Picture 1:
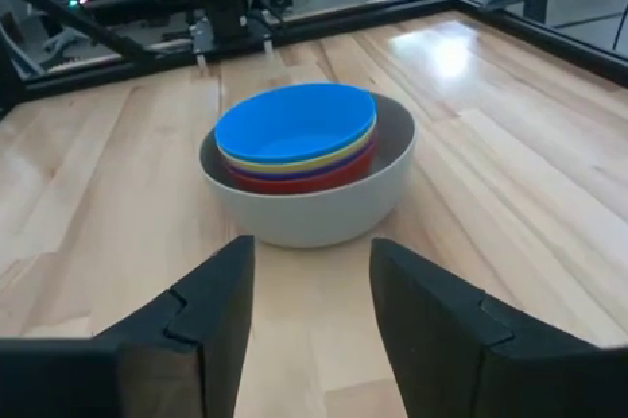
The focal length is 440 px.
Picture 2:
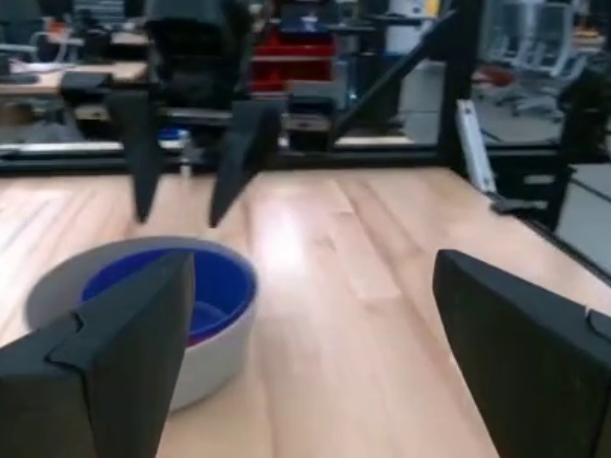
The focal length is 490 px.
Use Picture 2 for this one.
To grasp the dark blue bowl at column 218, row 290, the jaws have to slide left.
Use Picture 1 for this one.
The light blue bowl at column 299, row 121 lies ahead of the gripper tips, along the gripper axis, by twenty-seven centimetres.
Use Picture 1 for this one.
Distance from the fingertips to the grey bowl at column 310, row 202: fifteen centimetres.
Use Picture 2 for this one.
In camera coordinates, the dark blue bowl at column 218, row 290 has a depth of thirty-eight centimetres.
